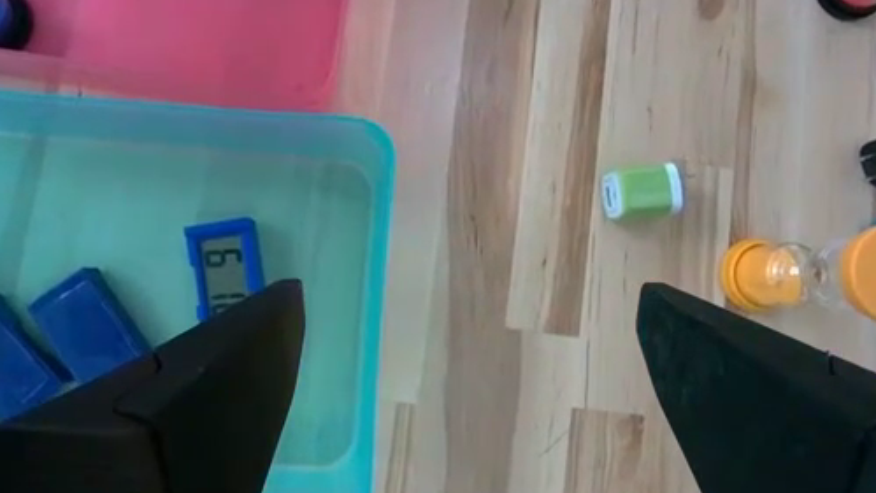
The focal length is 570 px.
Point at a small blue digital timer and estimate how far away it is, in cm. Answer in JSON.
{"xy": [225, 269], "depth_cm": 29.9}
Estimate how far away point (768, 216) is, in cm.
34.8
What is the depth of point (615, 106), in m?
0.346
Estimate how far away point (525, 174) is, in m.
0.336
